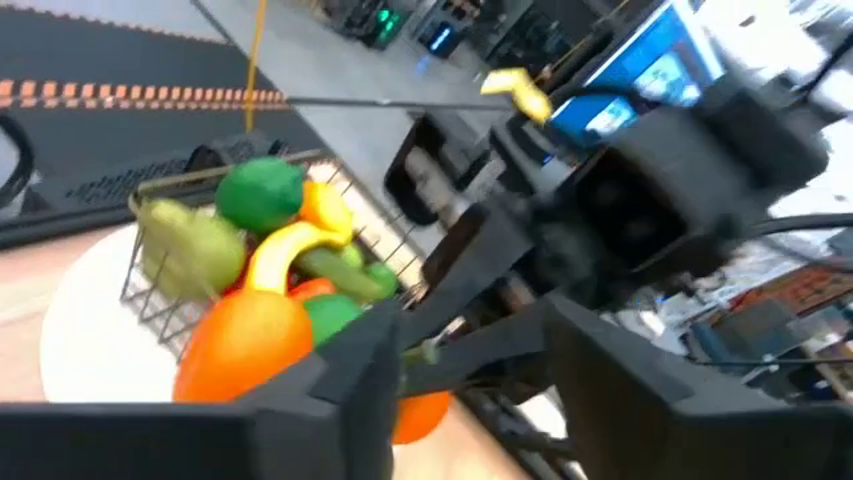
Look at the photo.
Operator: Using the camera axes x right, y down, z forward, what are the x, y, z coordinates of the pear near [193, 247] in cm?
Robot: -18.9, 0.2, 34.4
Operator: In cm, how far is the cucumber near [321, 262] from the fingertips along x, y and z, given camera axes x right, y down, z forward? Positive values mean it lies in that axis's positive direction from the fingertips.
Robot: -12.3, -0.1, 34.1
